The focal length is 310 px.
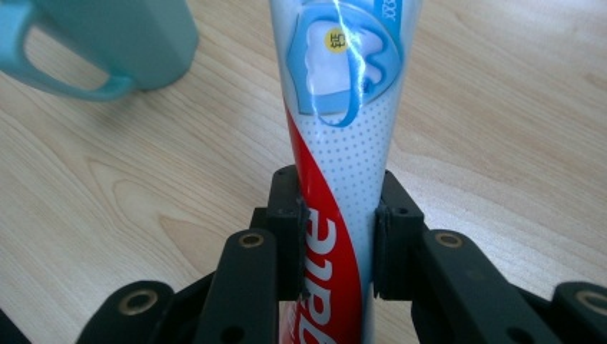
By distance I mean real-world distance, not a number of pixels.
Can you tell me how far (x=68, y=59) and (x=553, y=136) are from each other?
350 millimetres

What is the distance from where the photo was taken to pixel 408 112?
20.4 cm

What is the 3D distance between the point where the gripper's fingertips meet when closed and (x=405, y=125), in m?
0.113

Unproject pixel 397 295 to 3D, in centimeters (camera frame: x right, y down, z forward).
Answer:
(2.4, 3.2, 7.9)

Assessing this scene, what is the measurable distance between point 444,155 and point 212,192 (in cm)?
14.9

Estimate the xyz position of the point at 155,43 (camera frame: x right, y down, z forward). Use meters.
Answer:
(-0.090, -0.078, 0.188)

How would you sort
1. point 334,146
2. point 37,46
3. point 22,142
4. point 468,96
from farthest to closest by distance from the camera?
point 37,46
point 22,142
point 468,96
point 334,146

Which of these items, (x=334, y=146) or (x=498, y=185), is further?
(x=498, y=185)

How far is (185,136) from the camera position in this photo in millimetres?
214

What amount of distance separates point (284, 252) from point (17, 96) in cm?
27.9

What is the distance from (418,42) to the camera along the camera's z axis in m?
0.218

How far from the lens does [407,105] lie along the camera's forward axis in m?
0.206

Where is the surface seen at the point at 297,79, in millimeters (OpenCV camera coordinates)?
(-1, -21, 69)

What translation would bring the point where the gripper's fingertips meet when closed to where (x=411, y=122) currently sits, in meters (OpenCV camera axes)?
(0.062, -0.038, 0.090)

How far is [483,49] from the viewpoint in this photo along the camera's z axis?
212mm

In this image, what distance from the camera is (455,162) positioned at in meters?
0.192

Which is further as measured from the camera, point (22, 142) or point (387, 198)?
point (22, 142)

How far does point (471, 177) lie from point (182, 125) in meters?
0.192

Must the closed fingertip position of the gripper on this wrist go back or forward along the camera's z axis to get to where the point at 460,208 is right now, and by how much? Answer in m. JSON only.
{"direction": "forward", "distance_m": 0.072}

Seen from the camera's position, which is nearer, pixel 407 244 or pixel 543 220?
pixel 407 244

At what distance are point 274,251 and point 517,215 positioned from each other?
0.570ft

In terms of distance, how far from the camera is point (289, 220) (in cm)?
7.3

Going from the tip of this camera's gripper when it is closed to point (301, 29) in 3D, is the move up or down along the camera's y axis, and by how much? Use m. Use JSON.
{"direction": "up", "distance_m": 0.037}

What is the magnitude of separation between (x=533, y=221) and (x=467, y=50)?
119 mm

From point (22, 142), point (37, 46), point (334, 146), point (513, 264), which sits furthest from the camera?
point (37, 46)

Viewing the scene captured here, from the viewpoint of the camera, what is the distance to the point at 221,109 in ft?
0.714

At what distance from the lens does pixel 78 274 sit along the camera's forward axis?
0.194m
